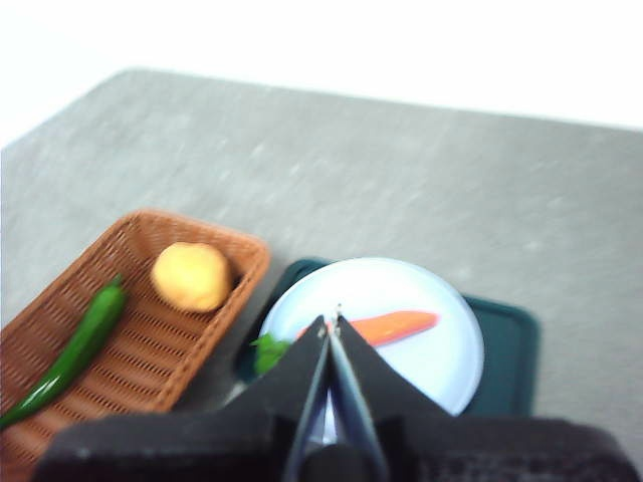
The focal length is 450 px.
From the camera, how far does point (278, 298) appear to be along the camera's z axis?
0.48 m

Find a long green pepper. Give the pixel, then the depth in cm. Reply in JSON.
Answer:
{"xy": [74, 347], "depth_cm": 41.3}

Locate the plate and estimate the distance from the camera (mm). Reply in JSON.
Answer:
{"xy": [443, 351], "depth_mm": 418}

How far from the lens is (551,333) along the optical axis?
0.43 metres

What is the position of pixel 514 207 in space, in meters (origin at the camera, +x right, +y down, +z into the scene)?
(0.225, -0.039, 0.553)

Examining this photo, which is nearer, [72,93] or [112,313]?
[112,313]

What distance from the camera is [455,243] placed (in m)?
0.52

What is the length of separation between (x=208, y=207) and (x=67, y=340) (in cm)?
23.3

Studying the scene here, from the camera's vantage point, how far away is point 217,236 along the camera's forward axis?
47.4 cm

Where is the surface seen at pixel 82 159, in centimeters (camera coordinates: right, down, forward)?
(-38.6, -12.6, 71.2)

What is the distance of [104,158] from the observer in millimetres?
709

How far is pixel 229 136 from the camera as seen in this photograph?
2.362 ft

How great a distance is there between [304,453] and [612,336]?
1.420 ft

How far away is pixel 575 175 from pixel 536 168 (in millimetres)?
47

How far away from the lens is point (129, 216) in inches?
19.66

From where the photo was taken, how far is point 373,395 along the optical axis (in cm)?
8.5

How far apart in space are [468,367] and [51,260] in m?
0.50

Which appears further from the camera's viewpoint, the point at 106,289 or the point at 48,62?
the point at 48,62

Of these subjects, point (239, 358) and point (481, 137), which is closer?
point (239, 358)
